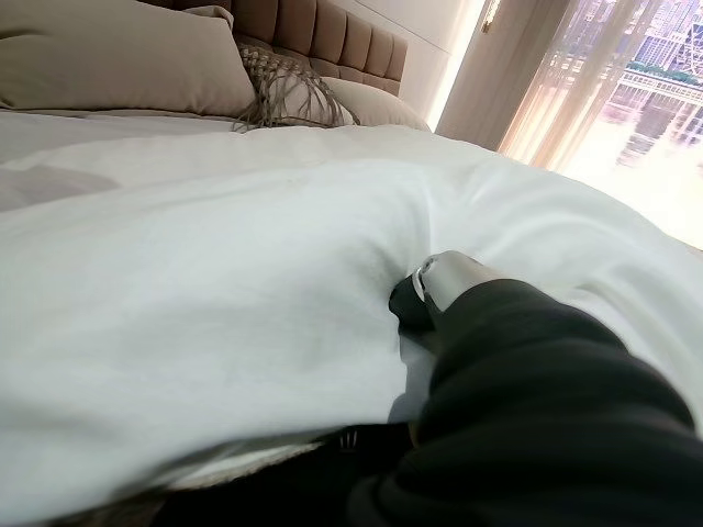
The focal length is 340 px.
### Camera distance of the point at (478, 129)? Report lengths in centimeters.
Close to 279.2 cm.

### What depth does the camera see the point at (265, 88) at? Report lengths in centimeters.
98.5 cm.

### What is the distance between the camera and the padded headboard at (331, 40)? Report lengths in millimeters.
1435 mm from the camera.

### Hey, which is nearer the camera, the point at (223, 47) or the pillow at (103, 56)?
The pillow at (103, 56), by the look of it.

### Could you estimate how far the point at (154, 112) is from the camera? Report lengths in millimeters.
780 mm from the camera.

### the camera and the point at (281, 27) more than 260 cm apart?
No.

